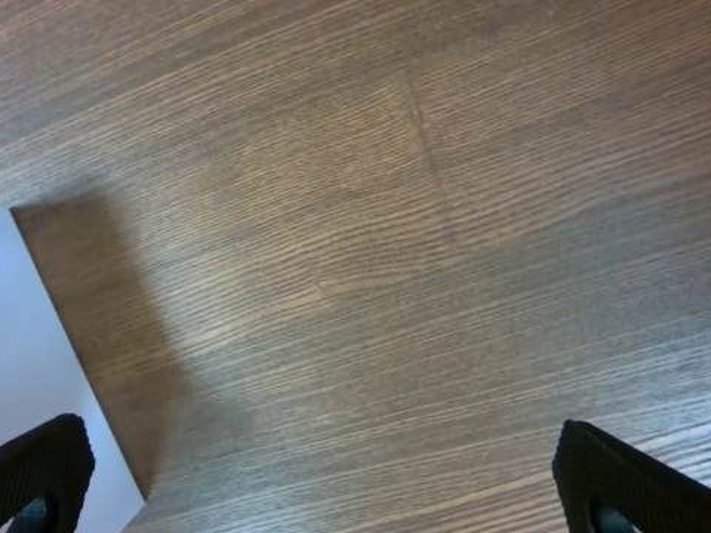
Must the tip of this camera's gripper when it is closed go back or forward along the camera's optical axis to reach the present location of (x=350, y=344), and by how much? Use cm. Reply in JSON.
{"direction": "forward", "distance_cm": 16.4}

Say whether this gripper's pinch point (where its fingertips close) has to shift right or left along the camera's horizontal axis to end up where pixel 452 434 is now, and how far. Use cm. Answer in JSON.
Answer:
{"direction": "right", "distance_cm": 5.8}

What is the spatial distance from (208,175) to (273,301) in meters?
0.078

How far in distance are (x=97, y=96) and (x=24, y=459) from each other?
9.62 inches

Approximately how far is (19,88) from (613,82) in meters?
0.322

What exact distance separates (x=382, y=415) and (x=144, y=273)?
0.502ft

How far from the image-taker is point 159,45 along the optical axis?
0.256 m

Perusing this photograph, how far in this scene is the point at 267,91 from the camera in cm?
25.4

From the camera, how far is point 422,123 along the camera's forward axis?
252 millimetres

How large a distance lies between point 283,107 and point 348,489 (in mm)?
210

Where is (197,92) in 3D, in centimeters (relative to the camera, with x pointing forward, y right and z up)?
(25.6, -8.6, 9.5)

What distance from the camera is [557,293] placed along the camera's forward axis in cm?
25.2

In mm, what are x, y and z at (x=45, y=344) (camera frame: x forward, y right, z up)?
(244, -165, -42)

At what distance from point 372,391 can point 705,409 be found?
16.6cm

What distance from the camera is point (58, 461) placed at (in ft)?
0.264

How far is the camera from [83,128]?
260 mm

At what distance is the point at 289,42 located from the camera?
25.3 centimetres

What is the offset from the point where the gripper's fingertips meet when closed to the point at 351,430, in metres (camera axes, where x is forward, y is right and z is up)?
(0.166, 0.005, -0.054)

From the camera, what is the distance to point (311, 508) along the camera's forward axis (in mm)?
263

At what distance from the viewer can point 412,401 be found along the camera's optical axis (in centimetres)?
25.8

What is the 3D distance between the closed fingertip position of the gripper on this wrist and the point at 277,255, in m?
0.172

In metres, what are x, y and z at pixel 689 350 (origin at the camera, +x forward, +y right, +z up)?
(0.251, 0.166, -0.042)
